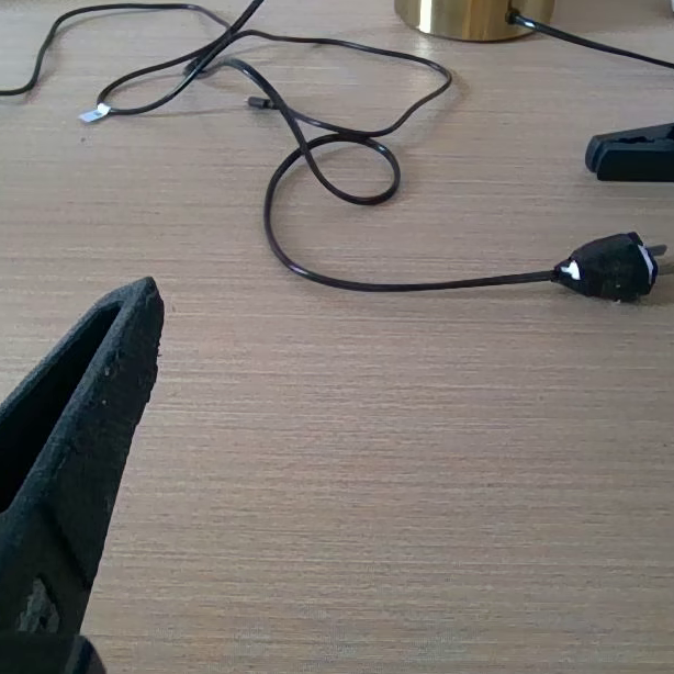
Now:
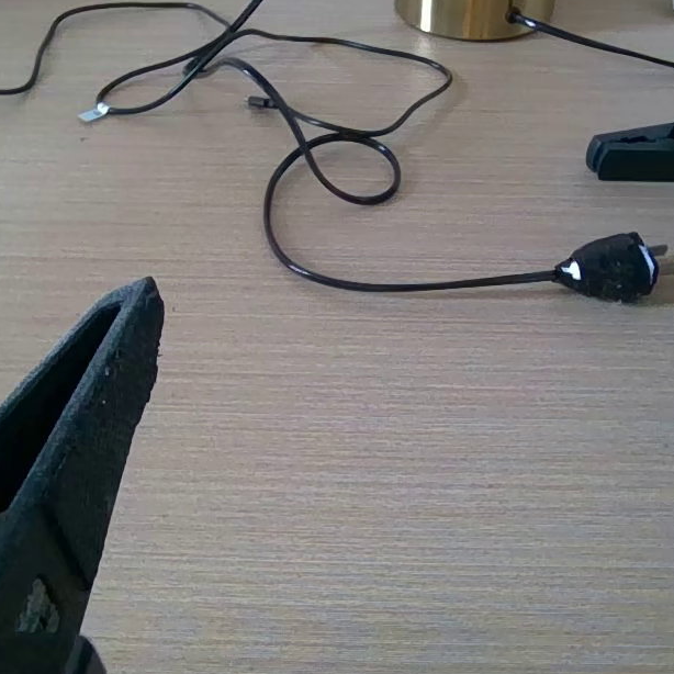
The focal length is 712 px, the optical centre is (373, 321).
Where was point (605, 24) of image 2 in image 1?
[604, 25]
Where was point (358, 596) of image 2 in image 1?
[358, 595]
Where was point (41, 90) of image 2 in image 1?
[42, 91]
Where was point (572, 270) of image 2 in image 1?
[571, 270]
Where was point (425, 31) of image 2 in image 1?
[424, 32]
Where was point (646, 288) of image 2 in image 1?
[644, 288]
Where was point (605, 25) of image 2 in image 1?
[604, 26]
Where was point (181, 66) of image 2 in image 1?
[181, 67]
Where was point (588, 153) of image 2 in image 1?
[587, 153]
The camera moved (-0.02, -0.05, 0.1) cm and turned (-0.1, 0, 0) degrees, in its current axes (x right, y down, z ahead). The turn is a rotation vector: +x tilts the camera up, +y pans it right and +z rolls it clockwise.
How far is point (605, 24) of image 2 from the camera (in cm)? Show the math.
In image 1: (604, 25)
Lens distortion: small
Corrected for the turn = (604, 25) rotated by (0.1, 0, 0) degrees = (604, 24)
Parallax in x = 604 - 605 = -1 px, too small to triangulate
Depth: about 52.2 cm
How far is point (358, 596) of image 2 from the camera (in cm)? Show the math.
In image 1: (358, 595)
Lens distortion: small
Corrected for the turn = (358, 595) rotated by (0.1, 0, 0) degrees = (358, 594)
Parallax in y = 594 - 596 = -2 px, too small to triangulate
Depth: about 23.3 cm
